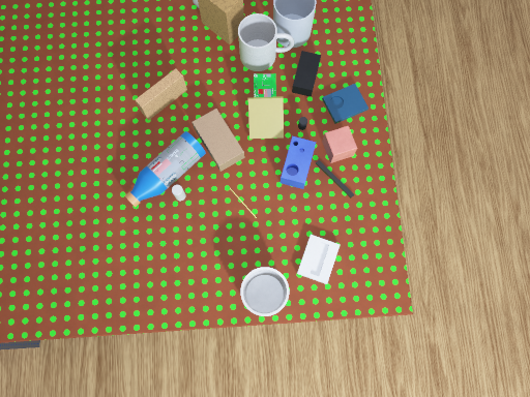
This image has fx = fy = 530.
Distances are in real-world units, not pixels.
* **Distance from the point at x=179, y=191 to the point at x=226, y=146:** 13.0 centimeters
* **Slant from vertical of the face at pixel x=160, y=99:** 1°
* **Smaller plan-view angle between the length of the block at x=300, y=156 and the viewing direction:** 14°
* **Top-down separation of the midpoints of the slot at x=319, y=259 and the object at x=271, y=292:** 12.4 centimeters
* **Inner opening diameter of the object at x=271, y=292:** 7.9 centimeters
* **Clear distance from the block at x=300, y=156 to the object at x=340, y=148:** 2.0 centimeters
